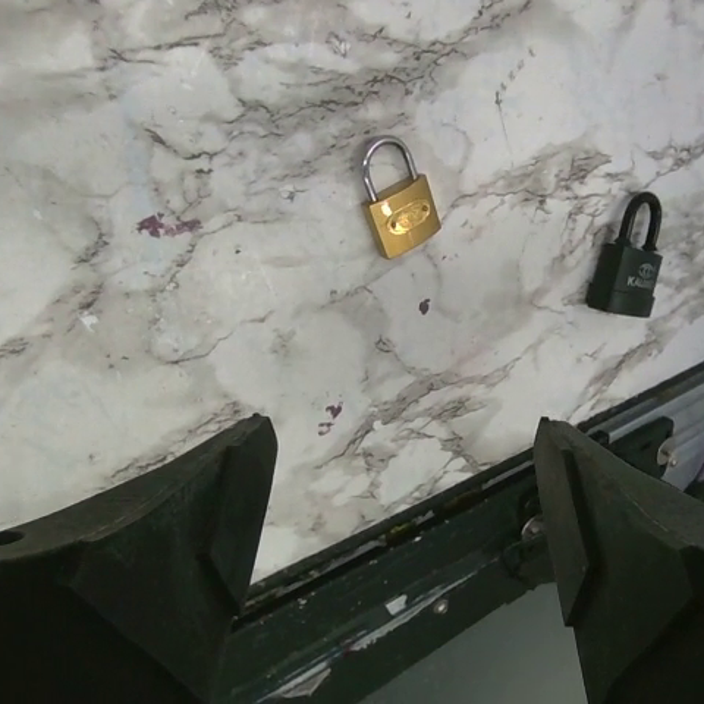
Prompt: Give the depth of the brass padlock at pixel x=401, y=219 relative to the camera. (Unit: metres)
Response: 0.295 m

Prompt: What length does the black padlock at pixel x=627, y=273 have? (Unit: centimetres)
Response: 8.8 cm

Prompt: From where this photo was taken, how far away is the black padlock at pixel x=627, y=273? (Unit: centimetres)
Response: 40.5 cm

